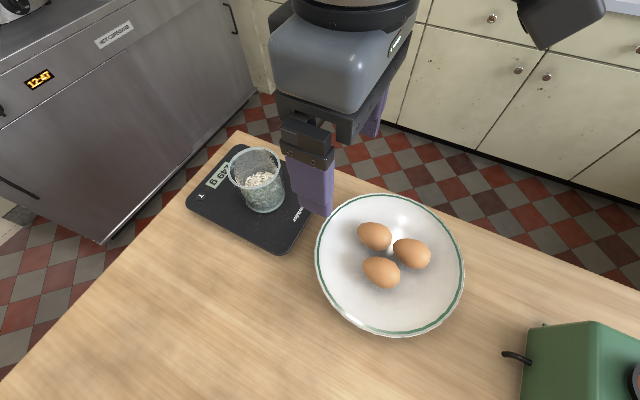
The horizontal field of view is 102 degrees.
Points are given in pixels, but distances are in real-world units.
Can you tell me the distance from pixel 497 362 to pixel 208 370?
38.8 centimetres

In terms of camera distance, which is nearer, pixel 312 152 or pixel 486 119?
pixel 312 152

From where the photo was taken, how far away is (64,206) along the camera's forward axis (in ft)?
3.460

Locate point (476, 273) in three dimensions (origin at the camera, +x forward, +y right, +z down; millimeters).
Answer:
(406, 245, 115)

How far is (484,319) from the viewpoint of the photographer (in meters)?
0.373

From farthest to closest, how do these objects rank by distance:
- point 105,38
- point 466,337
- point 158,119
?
point 158,119
point 105,38
point 466,337

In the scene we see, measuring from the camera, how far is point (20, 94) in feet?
2.684

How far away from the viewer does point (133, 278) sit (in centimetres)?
41.8

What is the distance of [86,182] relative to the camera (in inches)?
43.00

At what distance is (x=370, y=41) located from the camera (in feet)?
0.371

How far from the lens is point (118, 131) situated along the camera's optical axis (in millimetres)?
1125

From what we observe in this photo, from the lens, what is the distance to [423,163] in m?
1.593

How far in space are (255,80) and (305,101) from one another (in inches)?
79.46

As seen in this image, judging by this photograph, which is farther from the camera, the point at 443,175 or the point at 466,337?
the point at 443,175

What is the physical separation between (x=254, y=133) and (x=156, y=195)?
0.710m

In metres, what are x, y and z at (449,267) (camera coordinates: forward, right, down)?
(0.384, 0.192, 0.100)

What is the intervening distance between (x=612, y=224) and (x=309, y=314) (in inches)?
71.75

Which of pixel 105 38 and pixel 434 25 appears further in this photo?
pixel 434 25

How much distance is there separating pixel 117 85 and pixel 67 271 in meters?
0.978

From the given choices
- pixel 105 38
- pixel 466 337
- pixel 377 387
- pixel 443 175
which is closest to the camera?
pixel 377 387

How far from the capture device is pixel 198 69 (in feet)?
4.538

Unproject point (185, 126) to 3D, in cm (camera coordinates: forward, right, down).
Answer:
(145.3, -75.3, -41.2)

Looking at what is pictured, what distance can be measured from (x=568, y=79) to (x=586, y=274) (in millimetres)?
1069
